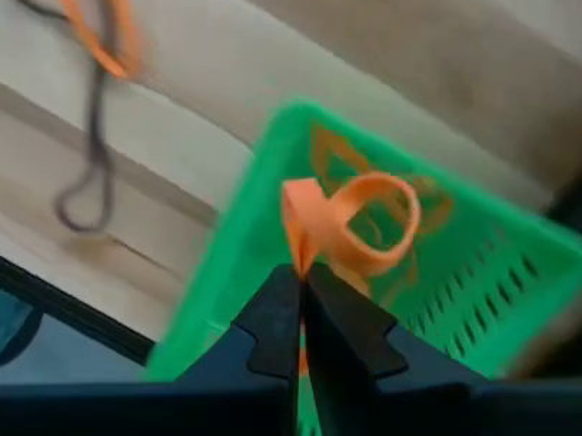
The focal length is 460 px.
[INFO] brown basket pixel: Not visible.
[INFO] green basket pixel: (x=468, y=283)
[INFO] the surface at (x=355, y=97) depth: 19.0 centimeters.
